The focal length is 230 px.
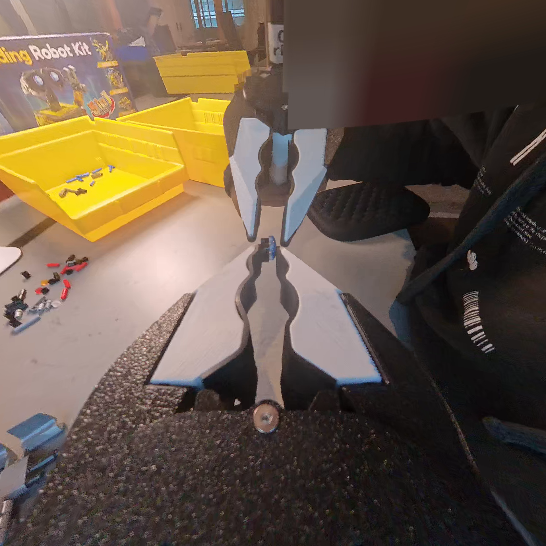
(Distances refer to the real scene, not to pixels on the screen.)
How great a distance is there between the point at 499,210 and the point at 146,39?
3.567ft

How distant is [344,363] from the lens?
0.069 metres

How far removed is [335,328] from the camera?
0.080 metres

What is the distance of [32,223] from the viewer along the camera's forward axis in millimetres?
404

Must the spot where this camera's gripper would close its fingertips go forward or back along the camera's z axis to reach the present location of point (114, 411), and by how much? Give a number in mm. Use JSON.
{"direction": "back", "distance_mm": 96}

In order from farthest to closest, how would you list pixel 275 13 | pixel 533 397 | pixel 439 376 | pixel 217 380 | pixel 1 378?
pixel 1 378 → pixel 439 376 → pixel 275 13 → pixel 533 397 → pixel 217 380

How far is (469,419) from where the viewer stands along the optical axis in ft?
0.508

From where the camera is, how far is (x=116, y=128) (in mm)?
463

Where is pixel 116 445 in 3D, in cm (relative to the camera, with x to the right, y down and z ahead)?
(-3.5, 3.8, 5.1)

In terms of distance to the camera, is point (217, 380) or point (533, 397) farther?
point (533, 397)

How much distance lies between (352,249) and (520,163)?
0.577 feet

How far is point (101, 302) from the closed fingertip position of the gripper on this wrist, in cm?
24.7

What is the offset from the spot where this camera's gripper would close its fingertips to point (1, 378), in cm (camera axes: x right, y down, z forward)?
(-25.8, 11.5, 6.5)

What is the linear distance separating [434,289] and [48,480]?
1.122 feet

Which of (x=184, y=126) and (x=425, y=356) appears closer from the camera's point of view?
(x=425, y=356)

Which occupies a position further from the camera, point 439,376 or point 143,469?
point 439,376

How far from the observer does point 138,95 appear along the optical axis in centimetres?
83.0

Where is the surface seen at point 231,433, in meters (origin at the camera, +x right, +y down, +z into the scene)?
(-0.009, 0.035, 0.049)

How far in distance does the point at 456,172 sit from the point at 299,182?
0.293 m

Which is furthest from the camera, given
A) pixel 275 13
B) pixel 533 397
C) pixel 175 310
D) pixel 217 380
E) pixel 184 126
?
pixel 184 126

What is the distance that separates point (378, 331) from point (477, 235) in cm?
16.3

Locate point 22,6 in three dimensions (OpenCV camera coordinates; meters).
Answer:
(-0.452, -0.482, 0.414)

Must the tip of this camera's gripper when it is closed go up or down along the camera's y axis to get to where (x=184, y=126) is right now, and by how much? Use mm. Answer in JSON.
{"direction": "up", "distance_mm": 366}

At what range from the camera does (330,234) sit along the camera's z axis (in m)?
0.333

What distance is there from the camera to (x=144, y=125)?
0.433 meters

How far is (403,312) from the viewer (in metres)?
0.246

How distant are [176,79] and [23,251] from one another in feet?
2.670
